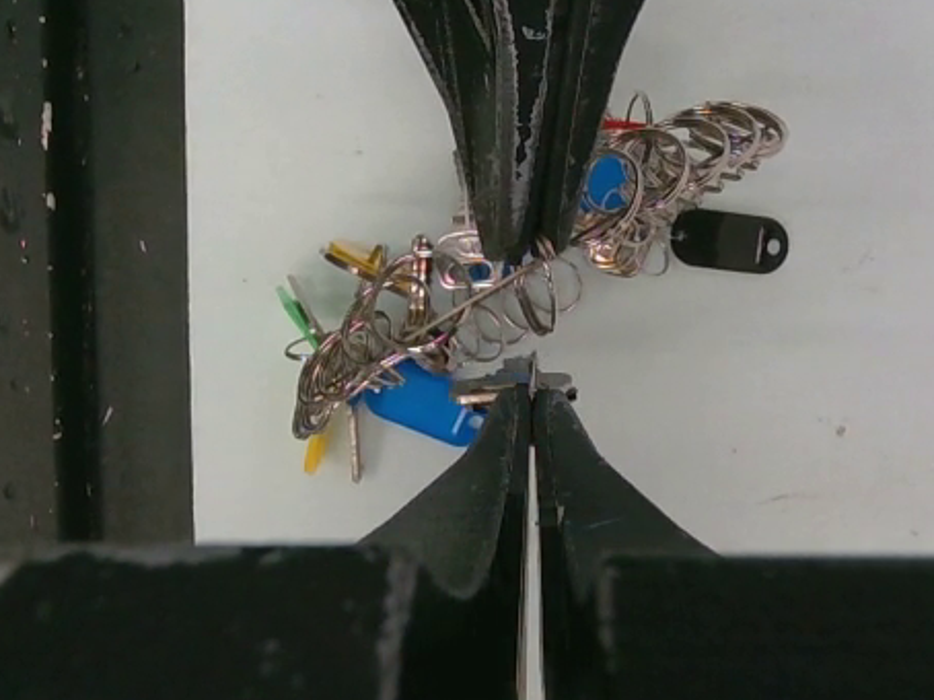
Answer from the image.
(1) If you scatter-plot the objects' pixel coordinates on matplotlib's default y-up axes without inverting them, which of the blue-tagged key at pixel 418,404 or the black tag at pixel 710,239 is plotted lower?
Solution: the black tag
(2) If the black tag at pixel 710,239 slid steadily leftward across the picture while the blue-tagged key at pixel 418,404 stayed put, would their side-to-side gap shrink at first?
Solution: yes
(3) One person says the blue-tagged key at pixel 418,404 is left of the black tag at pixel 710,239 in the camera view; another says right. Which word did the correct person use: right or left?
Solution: left
